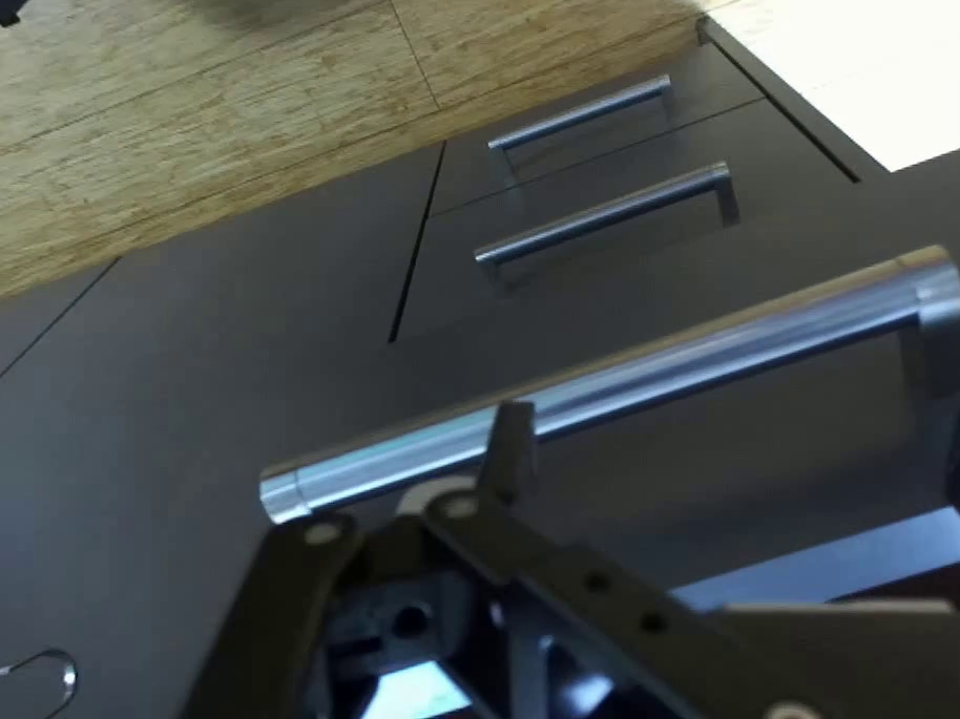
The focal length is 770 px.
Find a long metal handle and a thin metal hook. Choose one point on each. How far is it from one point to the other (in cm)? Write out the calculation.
Long metal handle: pixel (646, 90), depth ≈ 70.6 cm
Thin metal hook: pixel (58, 654), depth ≈ 36.6 cm
Offset across the image ≈ 48.5 cm
Depth offset = 70.6 - 36.6 = 34.0 cm
Total distance = √(offset across the image² + depth offset²) = √(48.5² + 34.0²) = 59.2 cm
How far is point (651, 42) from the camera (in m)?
0.966
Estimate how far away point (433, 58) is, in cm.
95.5
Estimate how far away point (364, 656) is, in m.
0.113
